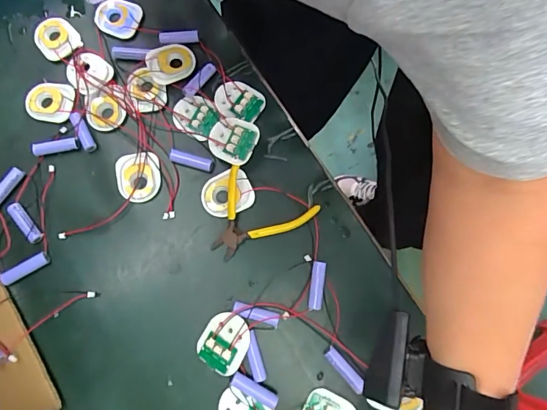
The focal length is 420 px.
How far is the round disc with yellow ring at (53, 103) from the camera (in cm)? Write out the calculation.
Opposite edges: (24, 103), (74, 103)
Real span ~ 6.1 cm
Apparent span = 74 - 24 = 50 px
Distance = focal length * real span / apparent span = 420 * 6.1 / 50 = 51.2 cm
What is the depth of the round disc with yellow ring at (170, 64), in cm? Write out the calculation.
Opposite edges: (145, 63), (196, 63)
Real span ~ 6.4 cm
Apparent span = 196 - 145 = 51 px
Distance = focal length * real span / apparent span = 420 * 6.4 / 51 = 52.7 cm
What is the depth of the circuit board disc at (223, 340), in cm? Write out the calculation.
Opposite edges: (240, 315), (210, 368)
Real span ~ 6.3 cm
Apparent span = sqrt((240 - 210)**2 + (368 - 315)**2) = 61 px
Distance = focal length * real span / apparent span = 420 * 6.3 / 61 = 43.4 cm
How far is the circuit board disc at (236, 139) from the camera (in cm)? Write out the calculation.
Opposite edges: (211, 129), (254, 149)
Real span ~ 5.3 cm
Apparent span = sqrt((254 - 211)**2 + (149 - 129)**2) = 47 px
Distance = focal length * real span / apparent span = 420 * 5.3 / 47 = 47.4 cm
